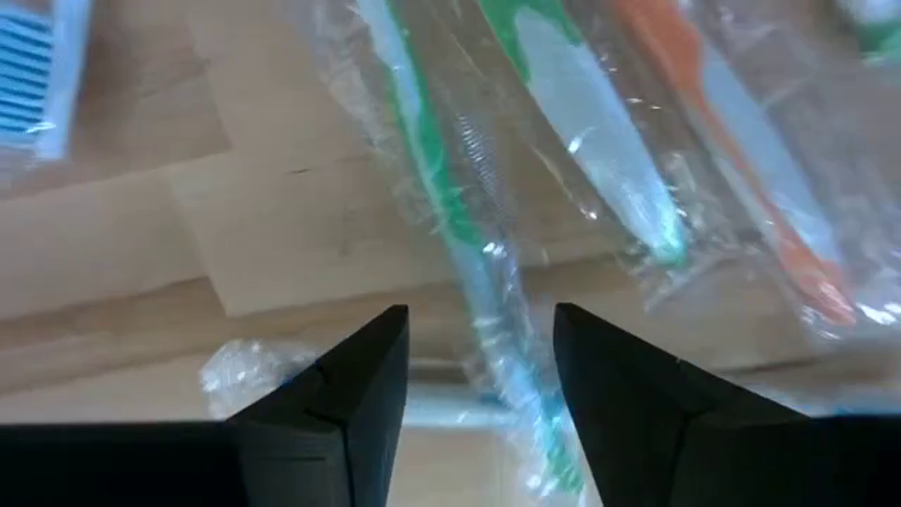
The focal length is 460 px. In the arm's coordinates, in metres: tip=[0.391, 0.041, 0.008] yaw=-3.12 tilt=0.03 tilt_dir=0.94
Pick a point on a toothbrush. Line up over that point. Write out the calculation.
Toothbrush: at (727, 117)
Where the gripper would land: (488, 301)
Offset right in the picture ≈ 0.051 m
Offset up in the picture ≈ 0.047 m
Picture right, in the arm's axes = (cos(yaw), sin(yaw)) = (cos(-3.12), sin(-3.12)) = (-1.000, -0.022)
Picture up, in the arm's axes = (-sin(yaw), cos(yaw)) = (0.022, -1.000)
Move = offset right * picture right + offset up * picture up = 0.051 * (-1.000, -0.022) + 0.047 * (0.022, -1.000) = (-0.050, -0.048) m
New position = tip + move = (0.391, 0.041) + (-0.050, -0.048) = (0.341, -0.007) m
Length of the move = sqrt((-0.050)^2 + (-0.048)^2) = 0.069 m
Lined up before moving (within 0.02 m)? 0.069 >= 0.02, so no
